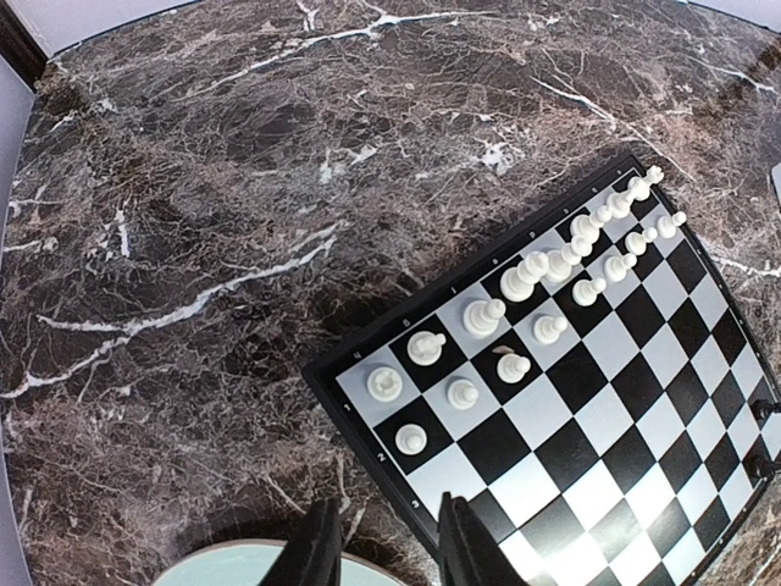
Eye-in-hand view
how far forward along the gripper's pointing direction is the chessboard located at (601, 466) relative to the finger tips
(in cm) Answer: Estimated 8.7 cm.
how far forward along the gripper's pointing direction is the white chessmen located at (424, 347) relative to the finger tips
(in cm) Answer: Estimated 12.5 cm.
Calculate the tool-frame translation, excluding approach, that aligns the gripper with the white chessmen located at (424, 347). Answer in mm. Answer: Go 20 mm to the right and 26 mm down.
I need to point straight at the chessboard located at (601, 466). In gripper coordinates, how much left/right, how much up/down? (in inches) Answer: The alignment correction needed for the chessboard located at (601, 466) in the gripper's own frame is 4.9 in to the right and 3.5 in down.
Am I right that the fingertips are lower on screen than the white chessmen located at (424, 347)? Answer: Yes.
